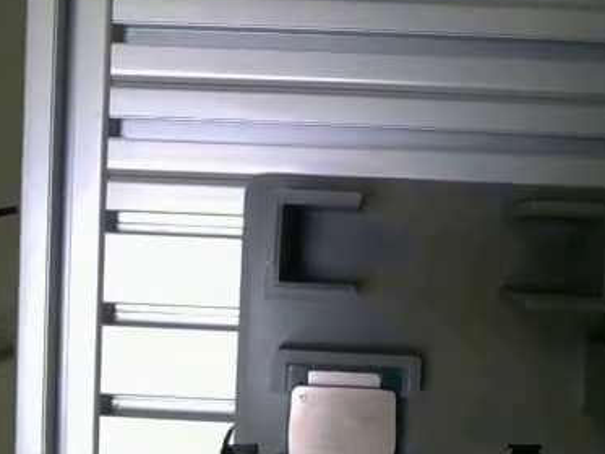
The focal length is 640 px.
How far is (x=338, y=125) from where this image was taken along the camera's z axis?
10.74 inches

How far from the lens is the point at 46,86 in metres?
0.279

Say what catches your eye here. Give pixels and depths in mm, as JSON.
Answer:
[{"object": "cpu", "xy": [343, 432], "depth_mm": 248}]

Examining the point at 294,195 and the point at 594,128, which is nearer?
the point at 294,195

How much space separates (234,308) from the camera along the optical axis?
275 millimetres

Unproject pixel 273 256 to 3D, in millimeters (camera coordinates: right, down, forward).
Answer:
(-10, 11, 230)

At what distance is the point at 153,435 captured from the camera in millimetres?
274

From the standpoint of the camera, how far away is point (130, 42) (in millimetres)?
281

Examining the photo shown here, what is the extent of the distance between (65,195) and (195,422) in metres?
0.113

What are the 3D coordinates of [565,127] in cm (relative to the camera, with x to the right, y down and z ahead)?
(11.0, -4.2, 26.7)

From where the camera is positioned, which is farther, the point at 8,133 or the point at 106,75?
the point at 8,133

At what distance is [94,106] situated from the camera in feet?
0.916

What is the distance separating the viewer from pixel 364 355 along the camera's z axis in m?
0.251

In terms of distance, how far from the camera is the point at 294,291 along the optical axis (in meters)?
0.225

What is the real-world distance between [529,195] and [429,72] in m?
0.067

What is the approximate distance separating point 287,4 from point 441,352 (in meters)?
0.160

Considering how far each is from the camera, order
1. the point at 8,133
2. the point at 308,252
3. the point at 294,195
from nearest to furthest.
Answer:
the point at 294,195 → the point at 308,252 → the point at 8,133

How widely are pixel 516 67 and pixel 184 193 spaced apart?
150mm
